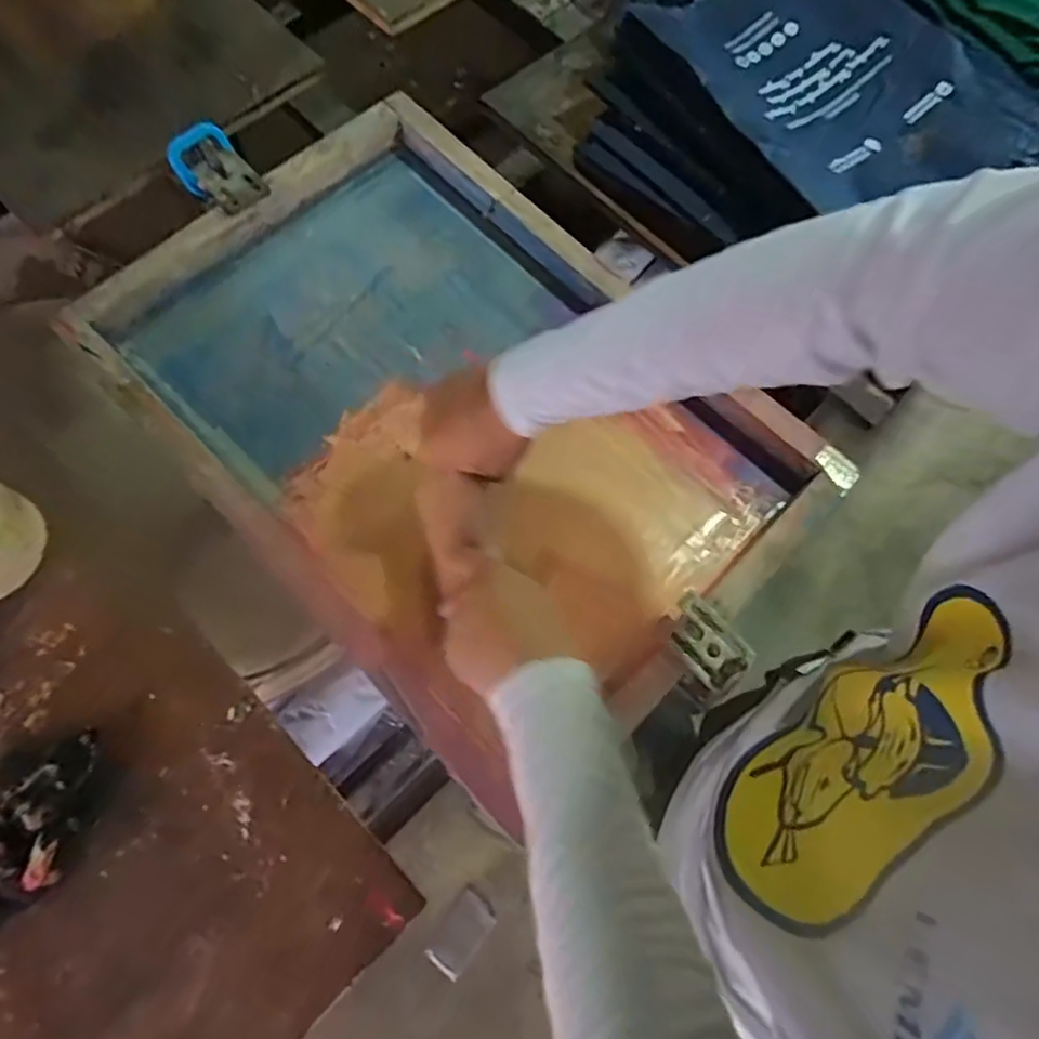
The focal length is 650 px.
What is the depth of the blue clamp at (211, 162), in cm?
71.8
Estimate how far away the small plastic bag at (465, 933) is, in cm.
126.2
